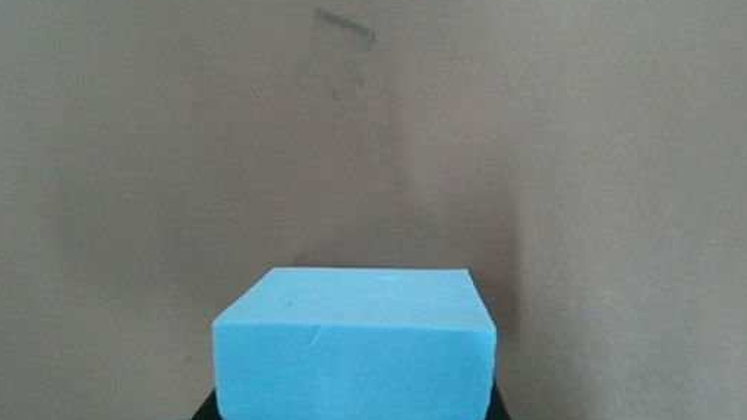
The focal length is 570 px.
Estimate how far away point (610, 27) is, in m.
0.17
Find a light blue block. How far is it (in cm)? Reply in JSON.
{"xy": [353, 373], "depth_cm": 11.8}
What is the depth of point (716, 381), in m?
0.17
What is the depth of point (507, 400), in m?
0.18
